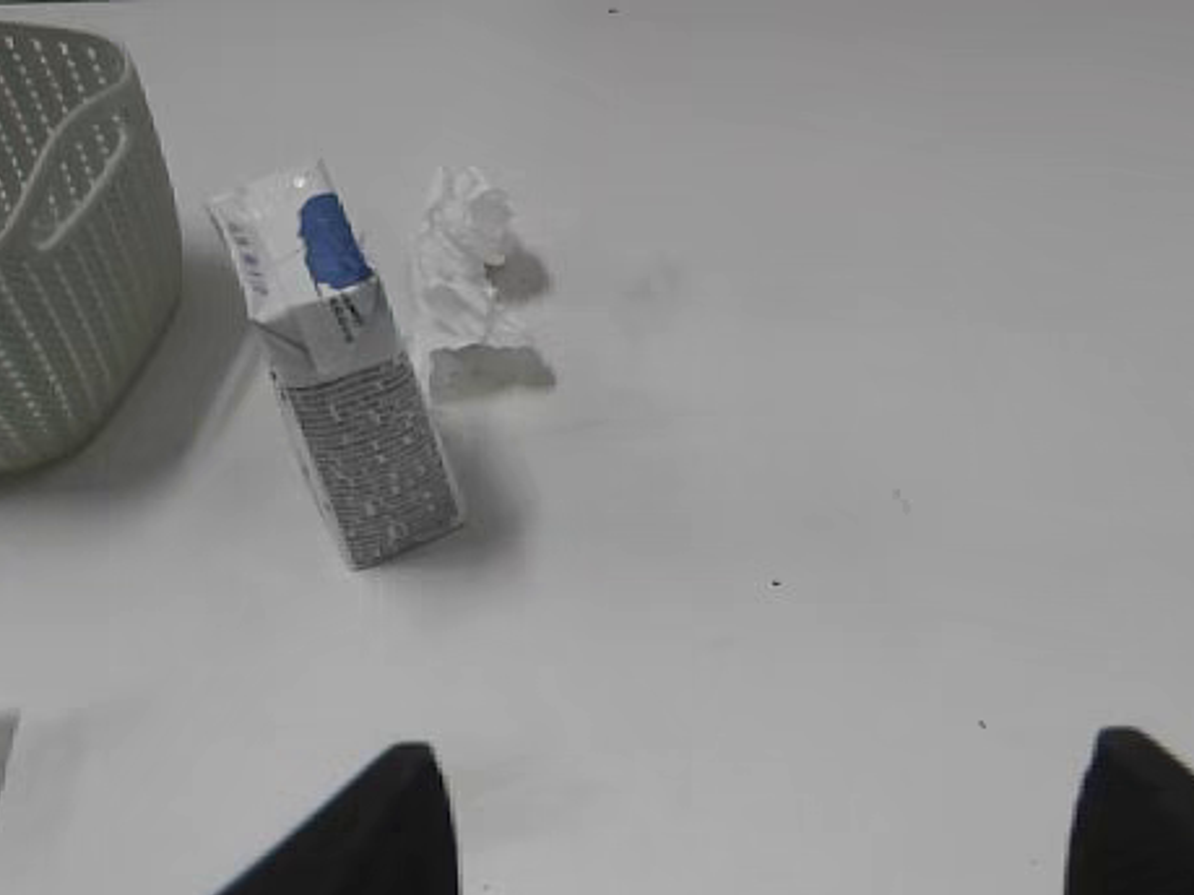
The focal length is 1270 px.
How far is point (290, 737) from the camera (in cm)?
36.8
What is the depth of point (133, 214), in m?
0.419
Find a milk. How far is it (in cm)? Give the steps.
Location: (347, 365)
Edges: (267, 177), (407, 550)
Span in pixels = √((407 − 267)² + (550 − 177)²) = 398 px
True span ≈ 11.5 cm
Depth = focal length × true span ÷ span in pixels = 1270 × 11.5 ÷ 398 = 36.7 cm
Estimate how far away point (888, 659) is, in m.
0.378
